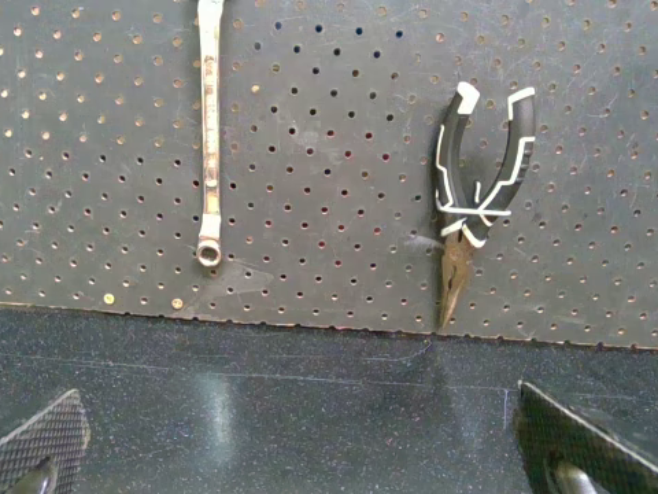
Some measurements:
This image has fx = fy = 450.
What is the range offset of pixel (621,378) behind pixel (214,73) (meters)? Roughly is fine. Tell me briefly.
By about 0.05 meters.
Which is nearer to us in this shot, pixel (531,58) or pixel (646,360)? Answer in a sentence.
That's pixel (531,58).
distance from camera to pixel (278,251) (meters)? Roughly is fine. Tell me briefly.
0.32 meters.
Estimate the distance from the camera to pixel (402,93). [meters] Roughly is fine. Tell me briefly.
Approximately 0.30 meters.
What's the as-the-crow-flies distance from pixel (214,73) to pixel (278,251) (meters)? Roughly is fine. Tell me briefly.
Around 0.13 meters.
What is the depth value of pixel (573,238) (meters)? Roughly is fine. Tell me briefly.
0.33 meters from the camera.
